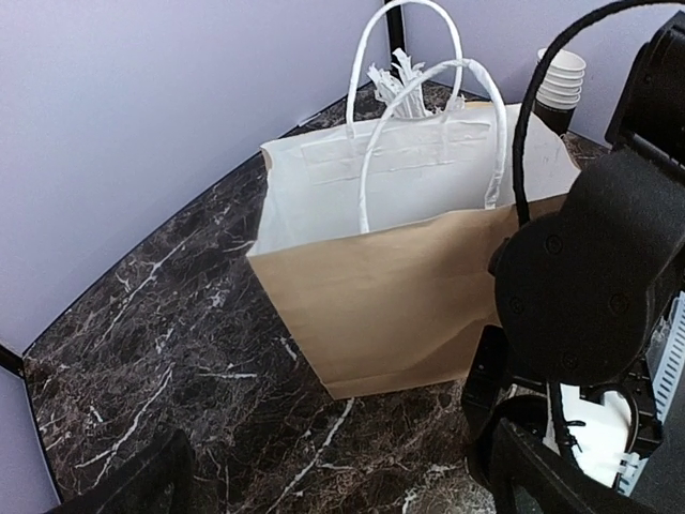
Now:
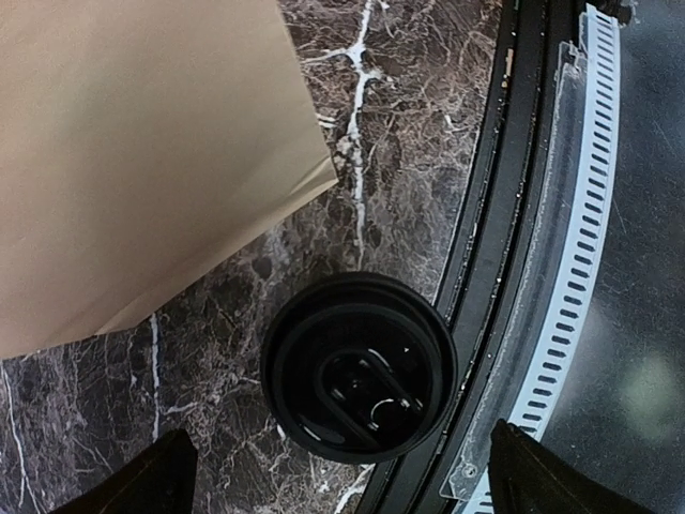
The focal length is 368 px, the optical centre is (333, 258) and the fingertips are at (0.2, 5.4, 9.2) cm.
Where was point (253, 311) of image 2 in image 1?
[427, 423]
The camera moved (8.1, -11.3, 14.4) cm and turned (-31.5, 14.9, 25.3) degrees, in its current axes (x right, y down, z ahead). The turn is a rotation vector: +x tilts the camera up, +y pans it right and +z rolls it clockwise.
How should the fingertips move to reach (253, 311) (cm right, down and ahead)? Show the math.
Match in image 1: (427, 423)
Lens distortion: too large to triangulate
Estimated depth ≈ 27.0 cm
Right of the camera ≈ -6.1 cm
Down from the camera ≈ 3.9 cm
Offset = (right, down, depth) − fingertips = (-6.1, 3.9, 27.0) − (0.2, 5.4, 9.2) = (-6.3, -1.5, 17.8) cm
Between the fingers? no
